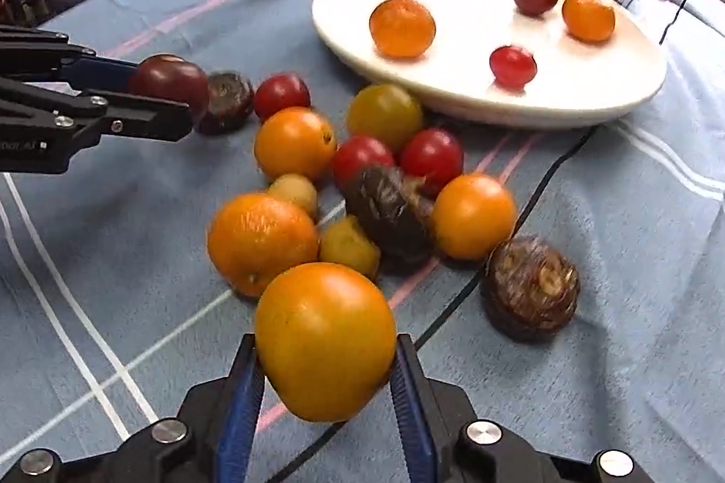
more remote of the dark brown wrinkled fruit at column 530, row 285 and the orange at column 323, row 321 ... dark brown wrinkled fruit
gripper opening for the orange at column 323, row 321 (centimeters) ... 3.5
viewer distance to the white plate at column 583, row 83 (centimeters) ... 25.6
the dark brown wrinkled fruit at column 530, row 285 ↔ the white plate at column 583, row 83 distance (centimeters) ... 18.3
